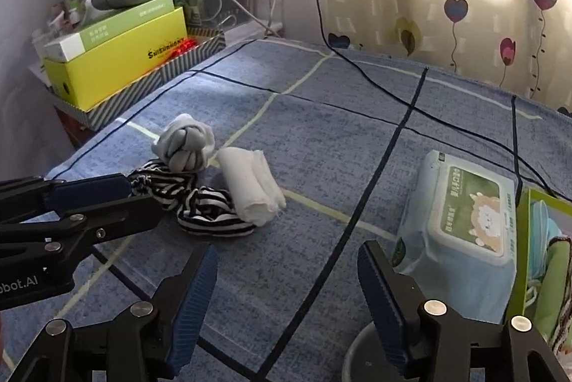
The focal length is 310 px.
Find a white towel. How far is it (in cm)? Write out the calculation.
Location: (256, 194)
Opposite edges: (229, 191), (272, 176)
Size in the image = sqrt((272 - 229)^2 + (191 - 176)^2) = 46 px
Real size: about 4.1 cm
Distance from the camera = focal length * real size / size in the image = 310 * 4.1 / 46 = 27.6 cm
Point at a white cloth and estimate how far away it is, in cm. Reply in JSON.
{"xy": [184, 147], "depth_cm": 28.6}
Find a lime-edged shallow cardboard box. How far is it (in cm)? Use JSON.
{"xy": [84, 81], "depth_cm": 42.0}
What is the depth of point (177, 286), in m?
0.087
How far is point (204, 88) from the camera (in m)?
0.435
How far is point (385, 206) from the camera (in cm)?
27.9
